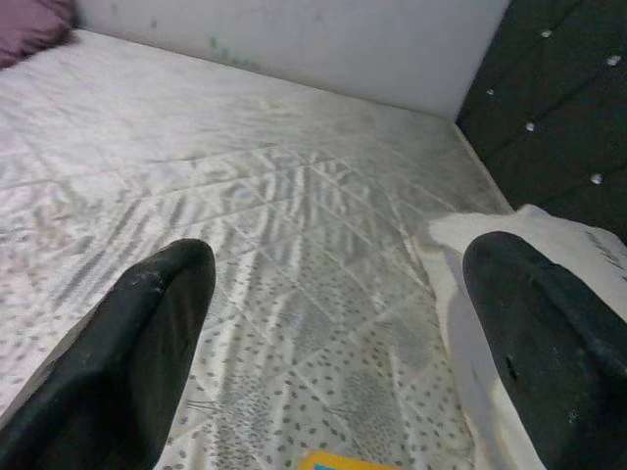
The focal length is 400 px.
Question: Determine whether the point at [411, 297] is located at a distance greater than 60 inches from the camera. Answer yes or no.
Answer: no

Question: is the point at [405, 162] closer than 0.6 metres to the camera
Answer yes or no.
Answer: no

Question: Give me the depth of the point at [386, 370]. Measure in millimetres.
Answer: 532 millimetres or so.

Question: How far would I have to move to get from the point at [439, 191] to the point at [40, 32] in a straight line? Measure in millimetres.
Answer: Estimated: 1105 millimetres.

